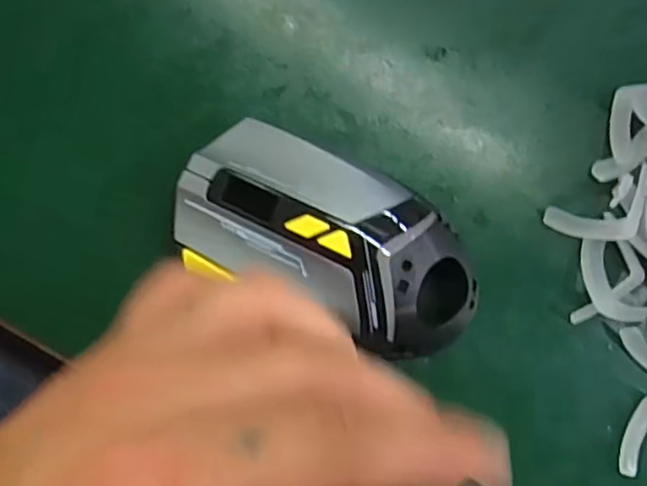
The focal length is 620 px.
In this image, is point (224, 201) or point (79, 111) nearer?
point (224, 201)

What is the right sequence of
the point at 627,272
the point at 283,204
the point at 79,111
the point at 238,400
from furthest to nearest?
the point at 79,111 > the point at 627,272 > the point at 283,204 > the point at 238,400

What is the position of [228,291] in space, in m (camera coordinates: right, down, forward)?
(-0.026, 0.013, 0.170)

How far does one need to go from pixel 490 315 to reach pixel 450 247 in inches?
1.79

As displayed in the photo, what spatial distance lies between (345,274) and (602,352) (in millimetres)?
128

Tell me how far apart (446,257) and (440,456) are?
9.3cm

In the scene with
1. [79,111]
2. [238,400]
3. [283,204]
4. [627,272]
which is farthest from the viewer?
[79,111]

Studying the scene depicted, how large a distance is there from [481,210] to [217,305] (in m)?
0.131

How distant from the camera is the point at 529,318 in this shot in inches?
10.09

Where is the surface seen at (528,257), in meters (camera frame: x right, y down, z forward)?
(0.085, 0.006, 0.255)

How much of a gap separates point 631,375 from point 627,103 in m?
0.114

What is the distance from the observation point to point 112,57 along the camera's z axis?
761mm

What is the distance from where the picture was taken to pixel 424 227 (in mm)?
219

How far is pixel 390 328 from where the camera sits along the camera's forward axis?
216mm

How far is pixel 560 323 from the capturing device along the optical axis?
0.257m

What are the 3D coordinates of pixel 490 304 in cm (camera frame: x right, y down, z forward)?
(6.9, 2.5, 25.5)

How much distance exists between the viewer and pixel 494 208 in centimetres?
25.4

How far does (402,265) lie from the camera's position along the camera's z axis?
8.37 inches

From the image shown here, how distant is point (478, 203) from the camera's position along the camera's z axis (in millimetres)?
253

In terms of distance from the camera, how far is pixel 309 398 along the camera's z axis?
0.143 metres

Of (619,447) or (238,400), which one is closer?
(238,400)

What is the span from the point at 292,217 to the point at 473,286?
77 mm

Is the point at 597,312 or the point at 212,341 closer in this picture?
the point at 212,341
